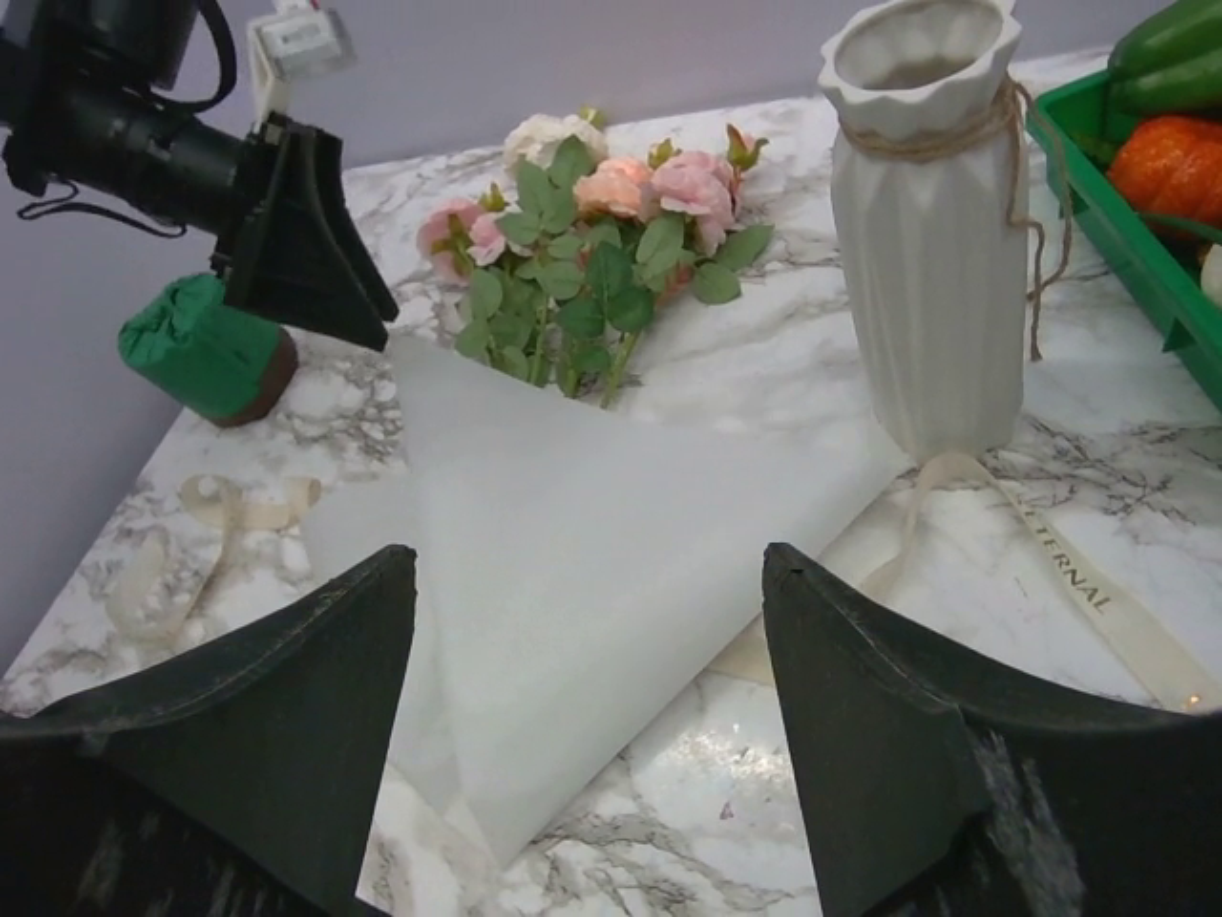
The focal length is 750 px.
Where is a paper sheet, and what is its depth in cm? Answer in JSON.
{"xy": [587, 539], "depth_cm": 46.4}
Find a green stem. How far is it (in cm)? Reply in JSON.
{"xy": [631, 342], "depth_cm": 55.8}
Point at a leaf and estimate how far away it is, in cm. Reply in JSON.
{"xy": [715, 285], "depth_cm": 58.3}
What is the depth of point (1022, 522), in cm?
40.4
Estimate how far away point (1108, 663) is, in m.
0.353
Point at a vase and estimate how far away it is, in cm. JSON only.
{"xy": [913, 67], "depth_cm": 30.3}
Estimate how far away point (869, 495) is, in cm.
44.6
